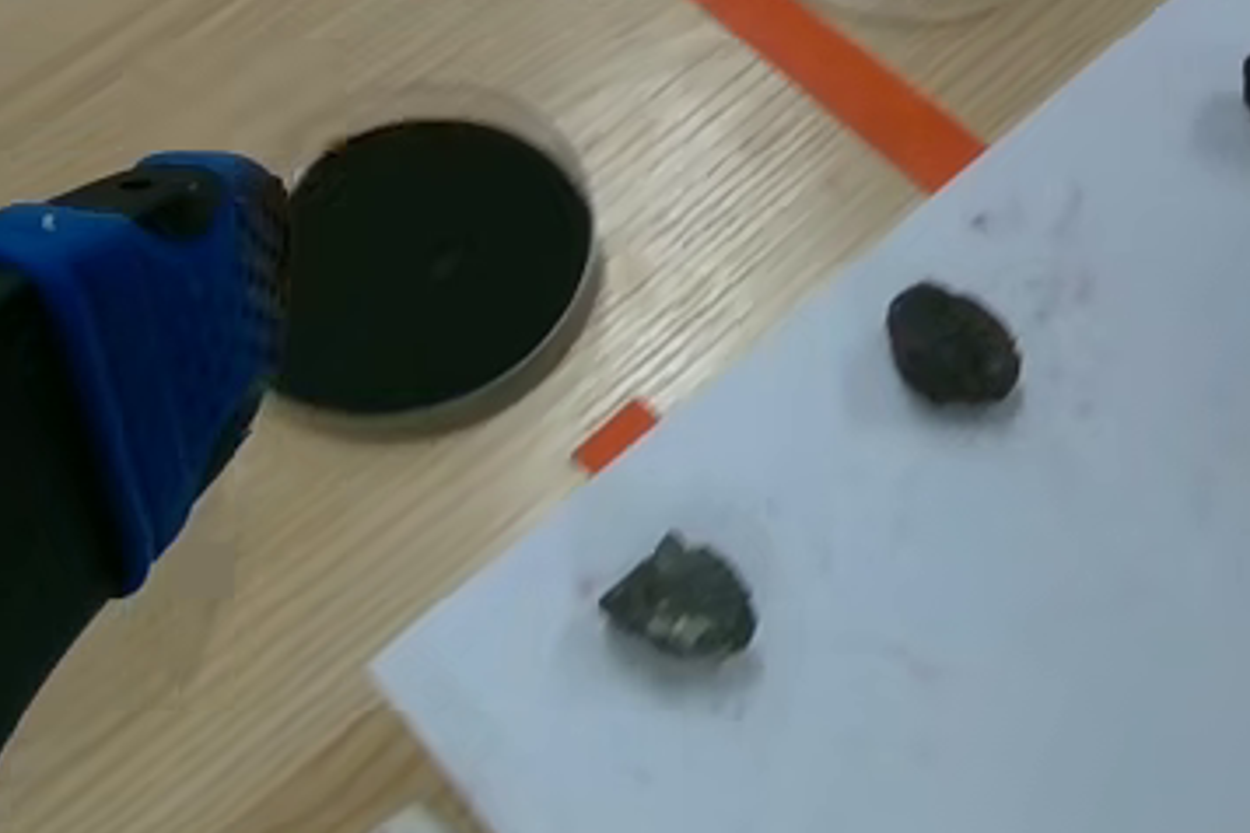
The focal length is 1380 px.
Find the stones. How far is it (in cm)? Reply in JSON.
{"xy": [954, 344], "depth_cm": 28.0}
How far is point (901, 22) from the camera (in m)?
0.348
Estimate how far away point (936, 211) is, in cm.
31.6
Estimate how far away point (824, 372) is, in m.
0.296
